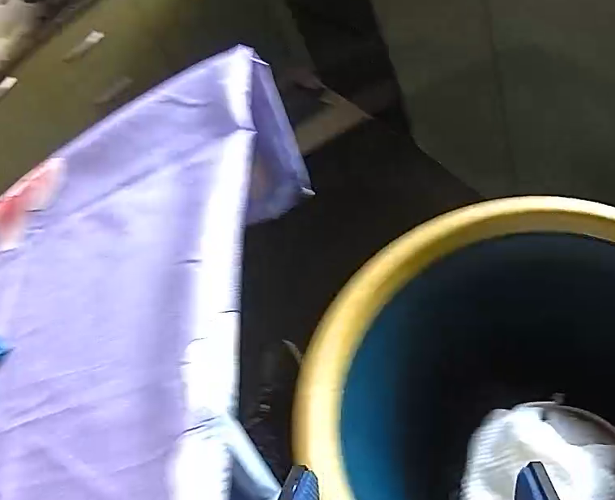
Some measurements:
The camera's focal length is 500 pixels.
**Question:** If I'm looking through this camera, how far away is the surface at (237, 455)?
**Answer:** 7.3 inches

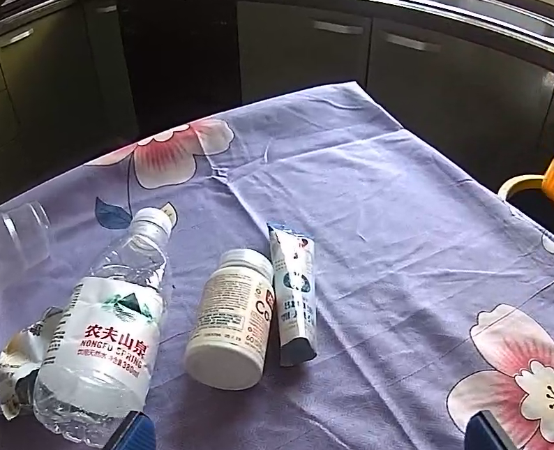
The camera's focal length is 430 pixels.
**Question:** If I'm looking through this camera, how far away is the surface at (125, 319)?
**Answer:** 9.2 inches

